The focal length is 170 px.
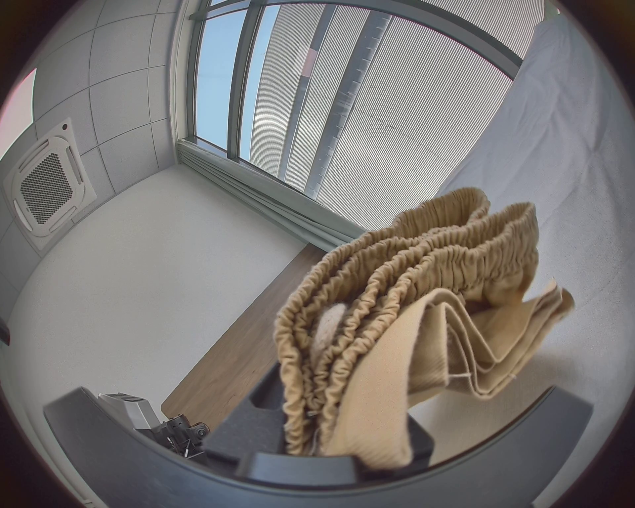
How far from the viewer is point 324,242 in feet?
4.040

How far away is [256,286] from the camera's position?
1.076 metres

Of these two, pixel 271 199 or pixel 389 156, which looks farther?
pixel 271 199

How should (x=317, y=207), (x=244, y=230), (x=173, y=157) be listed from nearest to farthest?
1. (x=317, y=207)
2. (x=244, y=230)
3. (x=173, y=157)

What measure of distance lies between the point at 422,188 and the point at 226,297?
52.85 inches

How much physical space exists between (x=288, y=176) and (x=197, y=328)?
1225 millimetres

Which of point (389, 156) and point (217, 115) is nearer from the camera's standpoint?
point (389, 156)

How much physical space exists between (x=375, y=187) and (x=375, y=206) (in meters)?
0.129

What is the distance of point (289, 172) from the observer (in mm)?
1255

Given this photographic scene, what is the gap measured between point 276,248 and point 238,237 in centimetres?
31.4

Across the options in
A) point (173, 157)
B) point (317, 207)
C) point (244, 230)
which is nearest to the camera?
point (317, 207)

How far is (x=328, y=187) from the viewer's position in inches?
45.26

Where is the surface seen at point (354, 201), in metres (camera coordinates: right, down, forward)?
(0.254, -0.358, 1.109)

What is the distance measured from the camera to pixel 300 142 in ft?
3.520

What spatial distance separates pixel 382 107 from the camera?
714mm

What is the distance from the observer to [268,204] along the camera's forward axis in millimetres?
1305

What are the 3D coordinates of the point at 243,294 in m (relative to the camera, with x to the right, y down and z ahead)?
(-0.461, 0.254, 1.018)

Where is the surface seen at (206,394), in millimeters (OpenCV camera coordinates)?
(-541, 690, 604)

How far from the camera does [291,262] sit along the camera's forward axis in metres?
1.229

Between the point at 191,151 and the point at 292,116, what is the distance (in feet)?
4.146

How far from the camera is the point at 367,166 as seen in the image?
37.03 inches

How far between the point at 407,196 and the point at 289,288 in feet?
3.051
